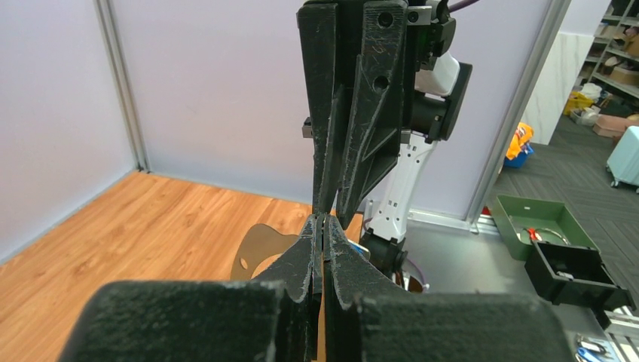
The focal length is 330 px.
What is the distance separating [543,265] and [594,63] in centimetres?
531.1

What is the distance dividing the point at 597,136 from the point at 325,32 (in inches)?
200.72

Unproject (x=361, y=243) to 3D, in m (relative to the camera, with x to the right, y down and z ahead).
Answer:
(0.068, 0.114, 0.620)

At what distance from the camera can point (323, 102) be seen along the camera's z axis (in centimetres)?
18.3

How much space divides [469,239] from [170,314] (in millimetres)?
923

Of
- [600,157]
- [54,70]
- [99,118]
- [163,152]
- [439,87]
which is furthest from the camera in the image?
[600,157]

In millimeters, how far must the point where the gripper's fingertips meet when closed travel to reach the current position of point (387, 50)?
96

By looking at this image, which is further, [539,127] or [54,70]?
[539,127]

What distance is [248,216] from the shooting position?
853 mm

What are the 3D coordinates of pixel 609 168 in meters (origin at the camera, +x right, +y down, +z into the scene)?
(2.767, -0.150, 3.138)

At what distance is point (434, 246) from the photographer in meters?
0.819

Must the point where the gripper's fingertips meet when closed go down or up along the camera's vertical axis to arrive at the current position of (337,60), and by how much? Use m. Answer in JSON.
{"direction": "up", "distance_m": 0.086}

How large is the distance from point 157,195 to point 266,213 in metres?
0.307

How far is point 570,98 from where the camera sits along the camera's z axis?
424.1 cm

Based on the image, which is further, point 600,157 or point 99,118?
point 600,157

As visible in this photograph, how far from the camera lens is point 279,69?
2.646 feet

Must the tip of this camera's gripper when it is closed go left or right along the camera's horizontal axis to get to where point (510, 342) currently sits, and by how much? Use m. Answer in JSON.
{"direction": "right", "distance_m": 0.019}

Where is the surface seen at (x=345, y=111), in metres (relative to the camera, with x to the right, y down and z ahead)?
(0.012, -0.042, 0.187)

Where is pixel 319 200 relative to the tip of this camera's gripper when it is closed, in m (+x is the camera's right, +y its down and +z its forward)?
(-0.002, -0.008, 0.027)

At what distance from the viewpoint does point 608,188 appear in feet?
9.410

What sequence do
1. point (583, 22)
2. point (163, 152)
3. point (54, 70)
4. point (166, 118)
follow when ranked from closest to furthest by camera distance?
1. point (54, 70)
2. point (166, 118)
3. point (163, 152)
4. point (583, 22)

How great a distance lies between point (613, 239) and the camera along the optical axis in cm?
225.9

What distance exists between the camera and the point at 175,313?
3.2 centimetres

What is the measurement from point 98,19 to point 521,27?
0.980 m

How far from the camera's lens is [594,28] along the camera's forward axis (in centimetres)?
300.0

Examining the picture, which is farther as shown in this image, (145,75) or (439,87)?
(145,75)

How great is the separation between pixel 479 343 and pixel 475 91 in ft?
2.690
